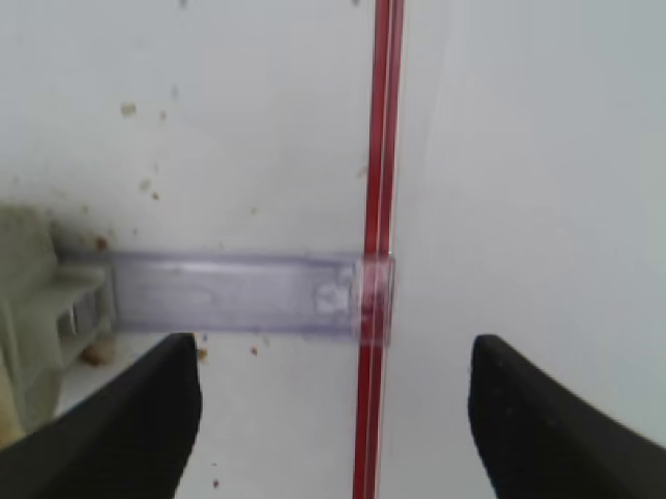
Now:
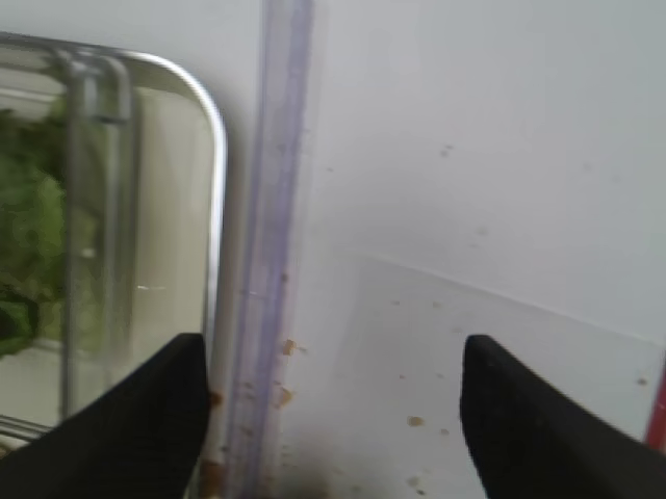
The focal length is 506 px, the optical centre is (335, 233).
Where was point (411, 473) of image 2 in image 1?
[149, 181]
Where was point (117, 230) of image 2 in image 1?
out of view
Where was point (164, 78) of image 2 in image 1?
out of view
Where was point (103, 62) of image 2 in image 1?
out of view
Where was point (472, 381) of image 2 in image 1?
on the gripper
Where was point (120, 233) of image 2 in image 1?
out of view
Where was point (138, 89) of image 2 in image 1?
out of view
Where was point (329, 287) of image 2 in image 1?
out of view
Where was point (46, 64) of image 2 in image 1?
out of view
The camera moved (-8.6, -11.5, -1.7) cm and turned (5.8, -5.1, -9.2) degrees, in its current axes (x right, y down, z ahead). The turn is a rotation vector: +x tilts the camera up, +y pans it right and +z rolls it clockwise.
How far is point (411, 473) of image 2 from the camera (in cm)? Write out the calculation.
In image 1: (149, 181)
Lens distortion: small
Corrected for the turn = (149, 181) rotated by (-5.8, 5.1, 9.2) degrees = (206, 208)
Disparity in y = 208 − 473 = -265 px
Pixels from centre = 208 − 233 = -25 px
Depth = (focal length × move down − pixels from centre × move ahead) ÷ disparity = (506 × (-11.5) − (-25) × (-1.7)) ÷ (-265) = (-5819 − 42.5) ÷ (-265) = -5861.5 ÷ (-265) = 22.1 cm
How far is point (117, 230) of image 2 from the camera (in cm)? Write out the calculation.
In image 1: out of view, so can't triangulate
Estimated depth ≈ 19.7 cm
